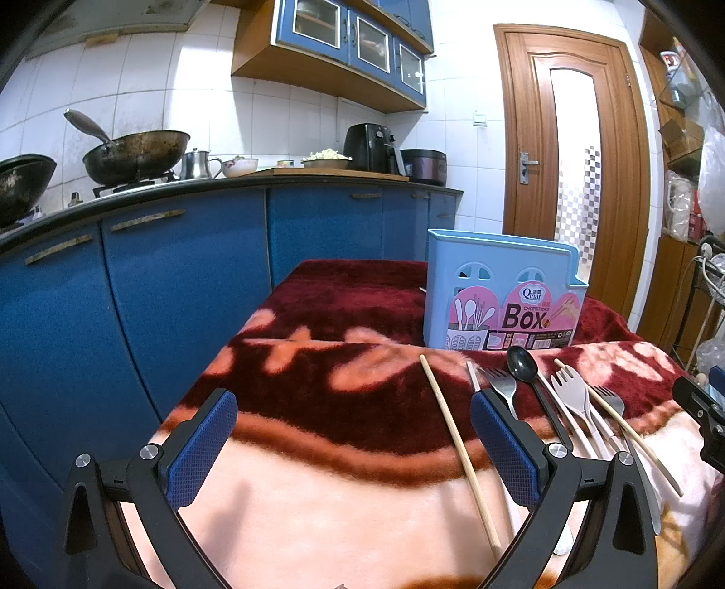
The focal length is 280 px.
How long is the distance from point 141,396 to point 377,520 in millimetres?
583

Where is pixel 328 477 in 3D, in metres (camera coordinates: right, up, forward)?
(-0.015, -0.093, 0.136)

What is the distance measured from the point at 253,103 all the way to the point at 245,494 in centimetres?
129.4

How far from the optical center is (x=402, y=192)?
1.008 metres

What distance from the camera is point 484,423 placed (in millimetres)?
96

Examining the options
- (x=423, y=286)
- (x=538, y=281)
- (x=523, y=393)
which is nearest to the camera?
(x=523, y=393)

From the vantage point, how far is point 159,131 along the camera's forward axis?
417 millimetres

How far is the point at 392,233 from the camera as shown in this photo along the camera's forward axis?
1.028m

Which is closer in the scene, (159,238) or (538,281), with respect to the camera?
(538,281)

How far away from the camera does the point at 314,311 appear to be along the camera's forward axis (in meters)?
0.345

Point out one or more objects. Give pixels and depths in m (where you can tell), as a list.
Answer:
- steel fork (500, 385): 0.189 m
- black spoon (523, 362): 0.211 m
- wok (136, 154)
- pale plastic fork (568, 385): 0.175 m

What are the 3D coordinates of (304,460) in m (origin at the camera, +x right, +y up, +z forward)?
(-0.031, -0.088, 0.146)

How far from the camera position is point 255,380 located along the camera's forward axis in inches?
8.41

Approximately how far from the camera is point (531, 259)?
0.221m

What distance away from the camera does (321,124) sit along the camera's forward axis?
1.186 metres

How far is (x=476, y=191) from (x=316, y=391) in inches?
61.13

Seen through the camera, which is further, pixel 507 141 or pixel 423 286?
pixel 507 141

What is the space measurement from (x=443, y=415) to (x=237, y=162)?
0.849 metres
